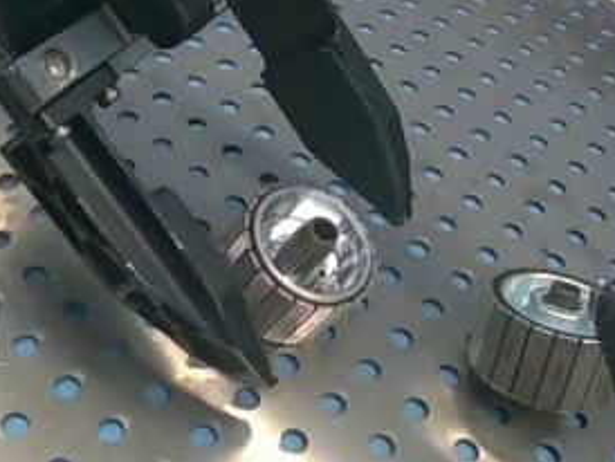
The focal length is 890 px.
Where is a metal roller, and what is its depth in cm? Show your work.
Pixel: (533, 342)
Opposite edges: (540, 272), (540, 407)
Size in pixels = 407 - 272 = 135 px
Actual size ~ 3.5 cm
Distance from the camera = focal length * actual size / size in pixels = 890 * 3.5 / 135 = 23.1 cm
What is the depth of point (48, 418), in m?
0.207
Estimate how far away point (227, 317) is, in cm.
20.1
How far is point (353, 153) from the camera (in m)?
0.239
